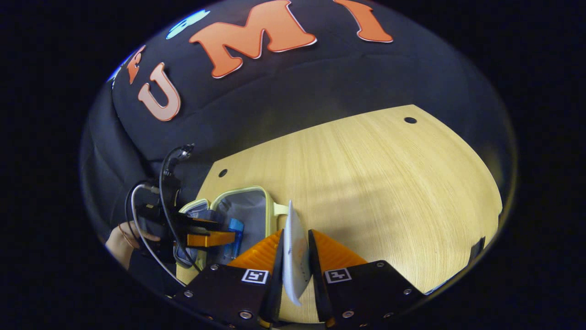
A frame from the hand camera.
Operator: Work out which of the spot at <311, 82> and the pale wooden table at <366, 183> is closer to the camera. Reply in plain English.
Robot: It's the pale wooden table at <366, 183>.
Operator: Looking at this photo, is the spot at <326, 273> or the spot at <176, 135> farther from where the picture was taken? Reply in plain English.
Robot: The spot at <176, 135> is further.
Operator: Estimate the camera's range to the spot at <212, 140>. I need it in inches. Reply in plain English.
Robot: Roughly 24.0 inches.
Operator: Please report the distance between the lens and the spot at <328, 118>. I need it in inches. Reply in plain English.
Robot: That's 22.7 inches.
